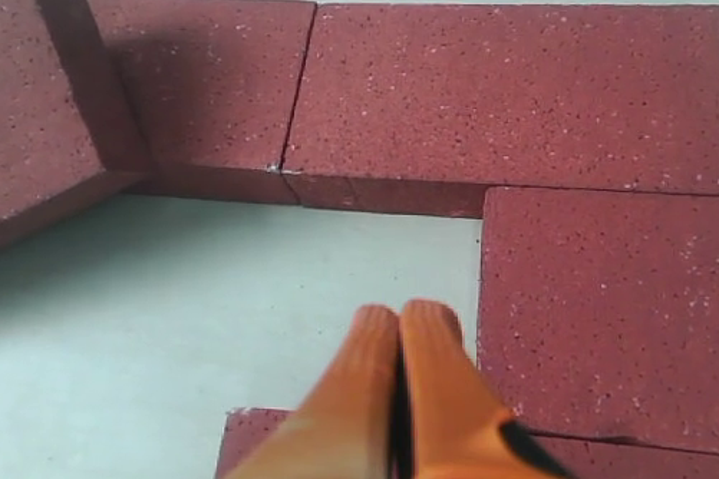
The flat brick — how far ahead of the fingertips along the approach axis?
Answer: About 175 mm
What side-to-side motion aligns the claw with the flat brick?
Answer: Right: 120 mm
